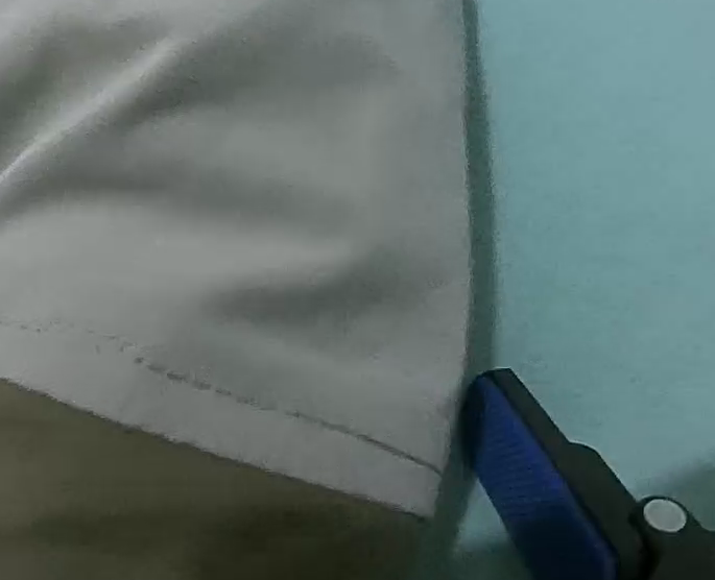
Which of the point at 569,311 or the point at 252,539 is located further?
the point at 569,311

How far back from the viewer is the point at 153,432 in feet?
0.25

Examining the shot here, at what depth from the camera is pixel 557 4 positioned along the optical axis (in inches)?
5.92

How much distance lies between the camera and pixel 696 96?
0.13 metres

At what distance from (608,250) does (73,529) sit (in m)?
0.11

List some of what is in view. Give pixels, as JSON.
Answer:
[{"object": "garment", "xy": [158, 150]}]

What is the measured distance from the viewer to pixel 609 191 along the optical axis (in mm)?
128

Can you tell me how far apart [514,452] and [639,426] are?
0.03 metres

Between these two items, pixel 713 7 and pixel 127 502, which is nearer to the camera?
pixel 127 502

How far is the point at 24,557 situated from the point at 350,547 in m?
0.04

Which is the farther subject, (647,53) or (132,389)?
(647,53)

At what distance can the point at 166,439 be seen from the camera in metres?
0.08

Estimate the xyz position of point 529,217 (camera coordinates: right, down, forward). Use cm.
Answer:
(3.7, -1.4, 13.3)

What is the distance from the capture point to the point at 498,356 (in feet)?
0.41

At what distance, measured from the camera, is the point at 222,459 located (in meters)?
0.08

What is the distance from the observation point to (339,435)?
0.09 m

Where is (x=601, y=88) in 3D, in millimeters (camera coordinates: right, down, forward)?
(59, -43, 138)
